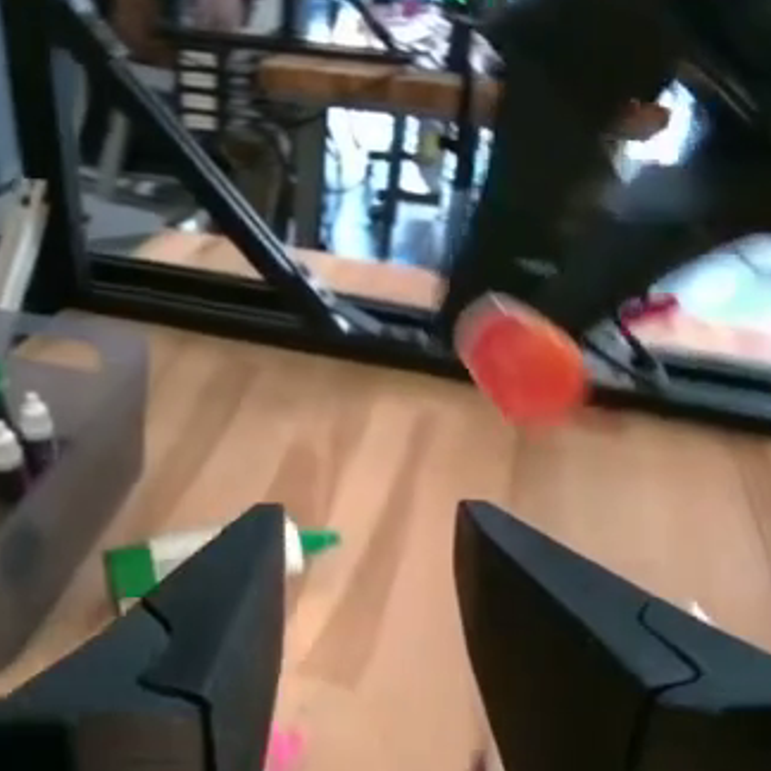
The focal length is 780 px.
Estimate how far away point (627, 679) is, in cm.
6.1
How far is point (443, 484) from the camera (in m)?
0.477
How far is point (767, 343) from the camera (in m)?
0.619
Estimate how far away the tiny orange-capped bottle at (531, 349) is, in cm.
15.4
